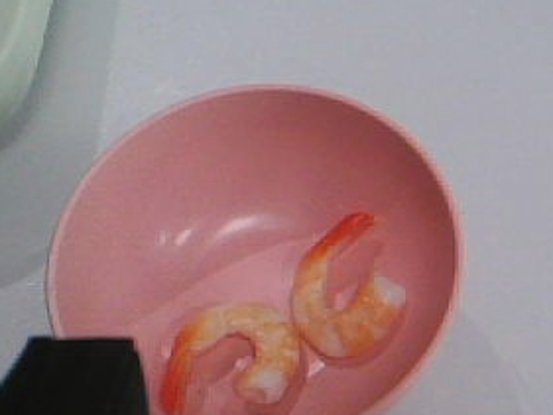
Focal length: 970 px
farther target (the surface at (x=178, y=24), the surface at (x=6, y=58)): the surface at (x=178, y=24)
range to the surface at (x=215, y=54): 17.3 inches
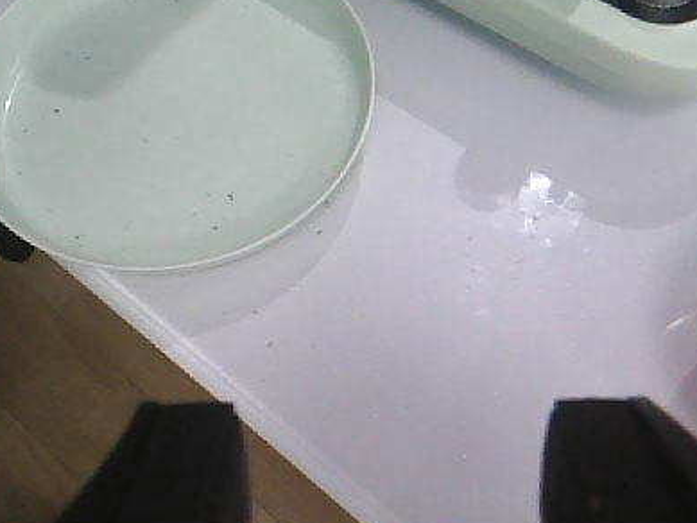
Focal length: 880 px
farther target (the surface at (x=588, y=334), the surface at (x=214, y=42)): the surface at (x=214, y=42)
range to the surface at (x=51, y=403): 47.0 inches
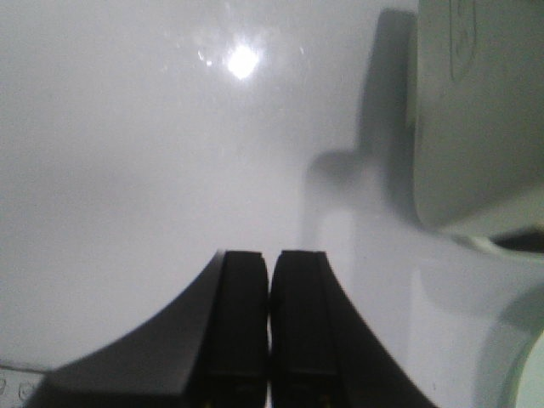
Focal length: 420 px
farther target (the surface at (x=223, y=17), the surface at (x=78, y=278)): the surface at (x=223, y=17)
range to the surface at (x=195, y=373): 2.6 inches
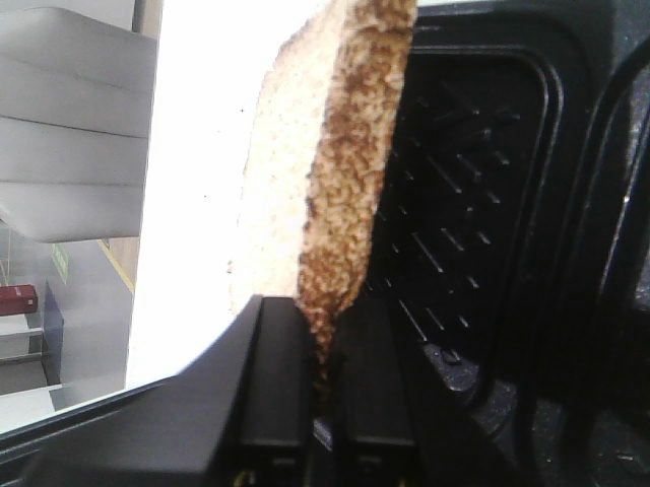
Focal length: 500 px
farther target (the surface at (x=50, y=195), the surface at (x=342, y=304)): the surface at (x=50, y=195)
range to the surface at (x=484, y=99): 5.8 inches
